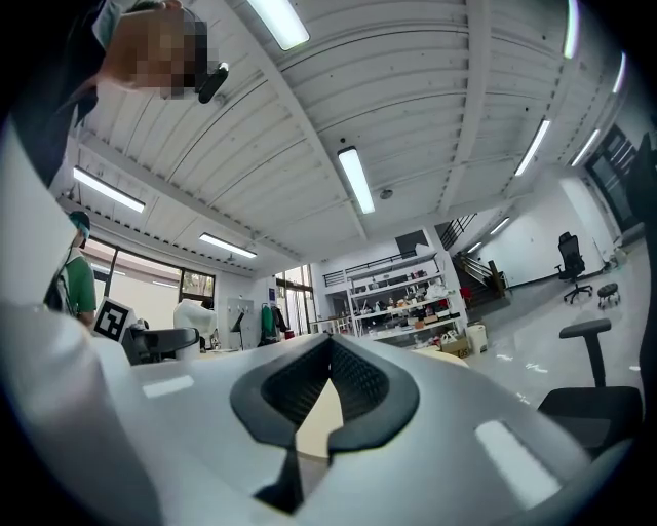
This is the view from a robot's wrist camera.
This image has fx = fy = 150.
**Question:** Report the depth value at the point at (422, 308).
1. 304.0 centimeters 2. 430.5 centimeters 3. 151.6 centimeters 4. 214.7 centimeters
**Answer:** 2

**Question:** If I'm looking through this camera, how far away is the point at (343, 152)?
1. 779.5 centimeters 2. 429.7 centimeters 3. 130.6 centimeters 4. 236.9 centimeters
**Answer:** 3

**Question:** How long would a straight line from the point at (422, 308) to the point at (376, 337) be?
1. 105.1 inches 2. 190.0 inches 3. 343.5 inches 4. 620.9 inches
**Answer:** 1

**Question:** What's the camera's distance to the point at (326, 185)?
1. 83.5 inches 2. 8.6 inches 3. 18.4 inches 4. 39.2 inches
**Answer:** 1

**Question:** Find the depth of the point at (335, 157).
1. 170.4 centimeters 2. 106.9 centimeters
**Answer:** 1

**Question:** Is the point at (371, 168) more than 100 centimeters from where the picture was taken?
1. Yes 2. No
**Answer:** 1

